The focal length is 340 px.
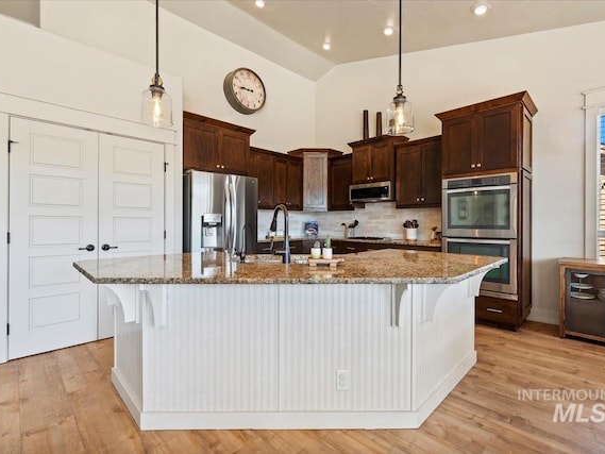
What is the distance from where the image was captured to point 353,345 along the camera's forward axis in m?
1.87

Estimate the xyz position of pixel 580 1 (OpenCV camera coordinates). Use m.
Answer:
(2.79, -2.26, 3.38)

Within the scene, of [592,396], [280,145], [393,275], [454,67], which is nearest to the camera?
[393,275]

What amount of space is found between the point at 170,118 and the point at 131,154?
59.6 inches

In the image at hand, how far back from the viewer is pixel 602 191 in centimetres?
360

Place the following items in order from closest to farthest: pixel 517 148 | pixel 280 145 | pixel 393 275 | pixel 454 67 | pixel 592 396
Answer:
pixel 393 275
pixel 592 396
pixel 517 148
pixel 454 67
pixel 280 145

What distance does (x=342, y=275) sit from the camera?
163 centimetres

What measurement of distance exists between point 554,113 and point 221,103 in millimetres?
4166

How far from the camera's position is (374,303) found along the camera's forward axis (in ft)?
6.07

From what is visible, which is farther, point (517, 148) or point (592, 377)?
point (517, 148)

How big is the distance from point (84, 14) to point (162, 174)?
1.78 metres

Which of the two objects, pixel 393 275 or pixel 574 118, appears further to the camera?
pixel 574 118

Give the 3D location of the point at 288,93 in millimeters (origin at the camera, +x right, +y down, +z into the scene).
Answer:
(-232, -2278, 5817)

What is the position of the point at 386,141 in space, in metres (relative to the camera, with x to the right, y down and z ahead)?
(1.19, -1.21, 4.84)

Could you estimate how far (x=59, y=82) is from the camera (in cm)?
308

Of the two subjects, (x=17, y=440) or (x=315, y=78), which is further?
(x=315, y=78)

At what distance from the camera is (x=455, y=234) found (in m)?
3.92

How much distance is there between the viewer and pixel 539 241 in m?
3.96

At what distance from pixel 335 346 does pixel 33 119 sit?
3.15 meters

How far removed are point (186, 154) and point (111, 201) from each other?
38.7 inches

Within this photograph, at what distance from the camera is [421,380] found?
195 cm

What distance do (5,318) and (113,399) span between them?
145 centimetres

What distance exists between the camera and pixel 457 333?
243cm
